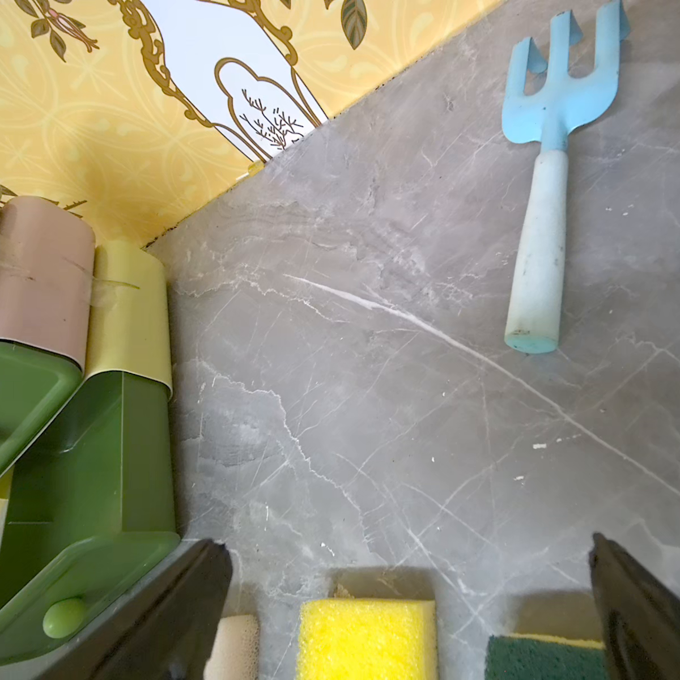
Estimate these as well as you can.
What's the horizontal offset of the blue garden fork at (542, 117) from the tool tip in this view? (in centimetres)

8.2 right

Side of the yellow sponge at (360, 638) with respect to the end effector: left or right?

left

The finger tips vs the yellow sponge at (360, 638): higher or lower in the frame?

higher

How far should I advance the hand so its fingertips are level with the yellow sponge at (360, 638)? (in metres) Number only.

0.042

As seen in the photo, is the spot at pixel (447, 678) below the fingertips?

yes

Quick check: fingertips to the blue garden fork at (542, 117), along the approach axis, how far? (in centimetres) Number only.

19.0

